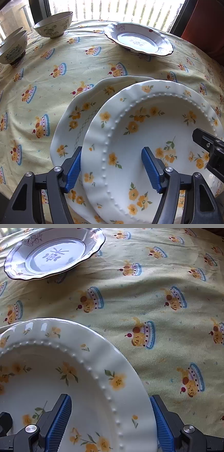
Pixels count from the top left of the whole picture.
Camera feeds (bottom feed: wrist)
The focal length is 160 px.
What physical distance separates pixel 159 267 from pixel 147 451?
0.248 m

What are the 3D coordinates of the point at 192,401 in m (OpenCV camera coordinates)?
(0.093, 0.068, 0.154)

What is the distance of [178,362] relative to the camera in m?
0.172

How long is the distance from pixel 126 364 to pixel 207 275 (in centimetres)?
24.2

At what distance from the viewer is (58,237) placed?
257 mm

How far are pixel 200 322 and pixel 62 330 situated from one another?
175 millimetres

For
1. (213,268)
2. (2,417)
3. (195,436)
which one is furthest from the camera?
(213,268)

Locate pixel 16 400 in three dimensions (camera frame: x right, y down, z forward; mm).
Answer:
(-94, 57, 126)

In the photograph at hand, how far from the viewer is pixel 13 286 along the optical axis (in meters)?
0.222

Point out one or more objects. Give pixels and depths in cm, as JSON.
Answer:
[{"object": "beaded plate", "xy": [49, 383], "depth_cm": 12.7}]

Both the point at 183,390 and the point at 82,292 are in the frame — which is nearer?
the point at 183,390

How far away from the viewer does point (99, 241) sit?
213mm

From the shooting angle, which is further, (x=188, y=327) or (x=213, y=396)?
(x=188, y=327)

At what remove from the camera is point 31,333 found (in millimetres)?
126

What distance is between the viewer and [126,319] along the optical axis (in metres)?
0.193

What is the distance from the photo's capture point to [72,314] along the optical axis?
19.6 centimetres

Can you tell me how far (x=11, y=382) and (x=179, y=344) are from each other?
19.3cm

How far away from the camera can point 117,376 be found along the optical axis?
0.337 feet
